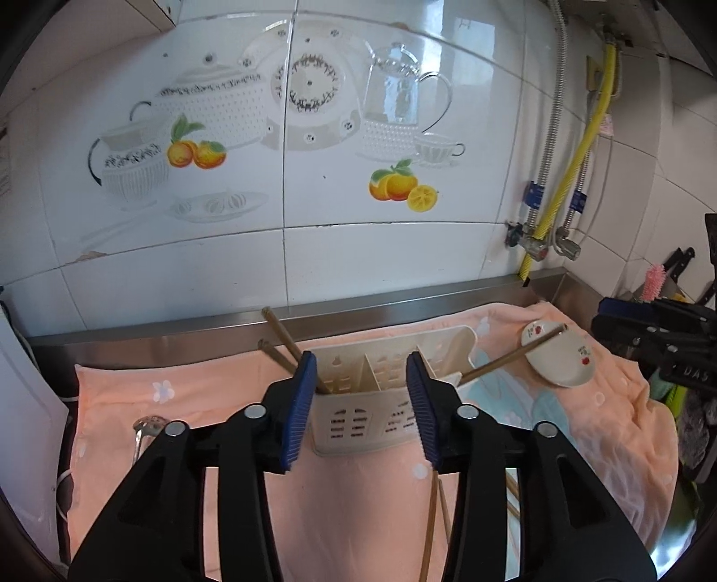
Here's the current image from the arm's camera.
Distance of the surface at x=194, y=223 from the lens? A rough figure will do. approximately 25 cm
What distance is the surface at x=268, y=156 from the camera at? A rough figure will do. approximately 25 cm
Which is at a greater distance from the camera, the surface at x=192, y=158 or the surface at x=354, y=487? the surface at x=354, y=487
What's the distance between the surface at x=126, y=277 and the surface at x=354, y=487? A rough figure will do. approximately 37 cm
